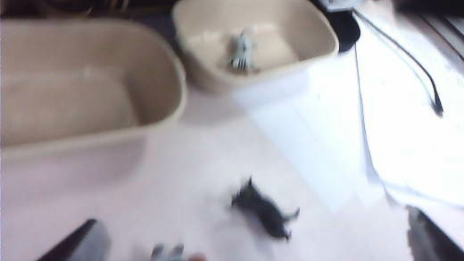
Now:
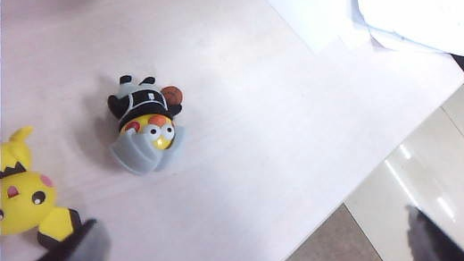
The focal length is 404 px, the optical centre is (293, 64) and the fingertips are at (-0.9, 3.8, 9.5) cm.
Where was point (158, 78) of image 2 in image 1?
[186, 244]
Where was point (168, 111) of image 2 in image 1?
out of view
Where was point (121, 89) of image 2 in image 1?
[154, 259]
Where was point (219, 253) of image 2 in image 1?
out of view
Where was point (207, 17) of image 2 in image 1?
[233, 181]
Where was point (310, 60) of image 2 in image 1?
[329, 220]
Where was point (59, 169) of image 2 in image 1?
out of view
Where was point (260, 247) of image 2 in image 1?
out of view
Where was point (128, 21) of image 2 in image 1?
[163, 189]
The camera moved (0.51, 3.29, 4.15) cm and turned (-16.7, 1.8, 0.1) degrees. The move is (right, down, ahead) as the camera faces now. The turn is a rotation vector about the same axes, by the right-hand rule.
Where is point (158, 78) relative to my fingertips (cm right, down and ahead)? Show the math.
Same point in image 1: (186, 244)
Lens distortion: small
Corrected for the turn = (186, 244) rotated by (16.7, -1.8, -0.1) degrees = (182, 117)
Disparity in y = 117 - 78 = 39 px
Pixels from centre = 117 - 64 = 53 px
Depth = (focal length * move down - pixels from centre * move ahead) / disparity = (404 * 3.29 - 53 * 4.15) / 39 = (1329.16 - 219.95) / 39 = 1109.21 / 39 = 28.4 cm
Right of the camera = (x - centre x) * depth / focal length = (158 - 293) * 28.4 / 404 = -9.5 cm
Down from the camera = (y - centre y) * depth / focal length = (78 - 64) * 28.4 / 404 = 1.0 cm
From the fingertips = (right, down, depth) - fingertips = (-9.5, 1.0, 28.4) - (-0.9, 3.8, 9.5) = (-8.6, -2.8, 18.9) cm
If I closed now, would that point be between the fingertips? no
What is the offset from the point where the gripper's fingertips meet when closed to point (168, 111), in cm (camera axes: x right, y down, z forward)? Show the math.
Same point in image 1: out of view, so can't triangulate
Estimated depth: about 25.5 cm
Right of the camera = (x - centre x) * depth / focal length = (168 - 293) * 25.5 / 404 = -7.9 cm
Down from the camera = (y - centre y) * depth / focal length = (111 - 64) * 25.5 / 404 = 3.0 cm
From the fingertips = (right, down, depth) - fingertips = (-7.9, 3.0, 25.5) - (-0.9, 3.8, 9.5) = (-7.0, -0.8, 16.0) cm
If I closed now, would that point be between the fingertips? no
